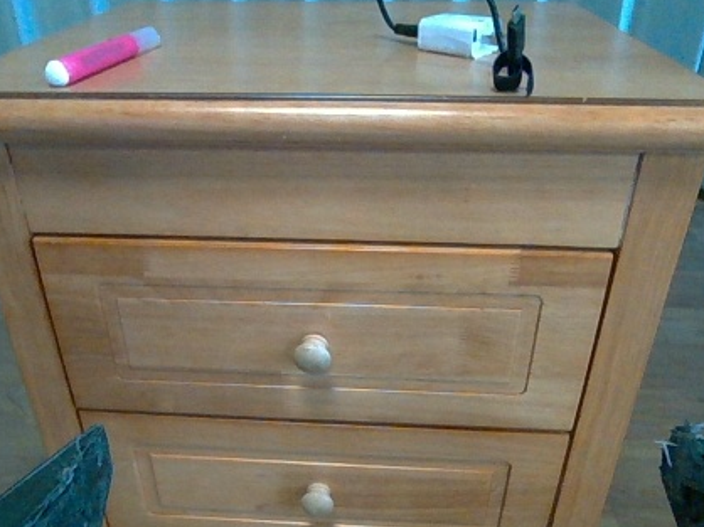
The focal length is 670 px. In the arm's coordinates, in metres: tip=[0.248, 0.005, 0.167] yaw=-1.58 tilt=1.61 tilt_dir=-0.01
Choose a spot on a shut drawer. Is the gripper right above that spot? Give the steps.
Shut drawer: at (202, 344)
Spot straight below the gripper: below the picture
Offset right in the picture: about -0.096 m
Offset up in the picture: about 0.322 m
Picture right, in the arm's axes = (cos(yaw), sin(yaw)) = (cos(-1.58), sin(-1.58)) = (-0.009, -1.000)
Picture up, in the arm's axes = (-sin(yaw), cos(yaw)) = (1.000, -0.009)
Move = offset right * picture right + offset up * picture up = -0.096 * (-0.009, -1.000) + 0.322 * (1.000, -0.009) = (0.323, 0.093) m
Target = tip + move = (0.248, 0.005) + (0.323, 0.093) = (0.571, 0.098) m
Distance to move = sqrt(0.323^2 + 0.093^2) = 0.336 m
Lined up (within 0.02 m)? 0.336 >= 0.02, so no
